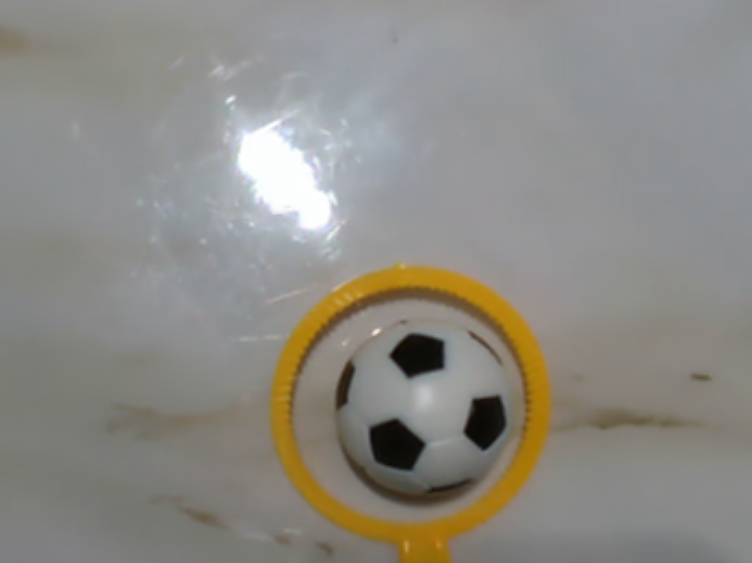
* **the ball grasp width (centimetres):** 3
* **estimated depth of the ball (centimetres):** 18
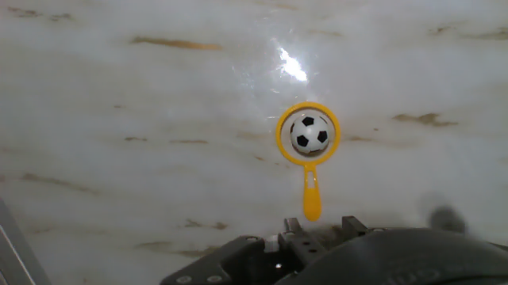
* **estimated depth of the ball (centimetres):** 30
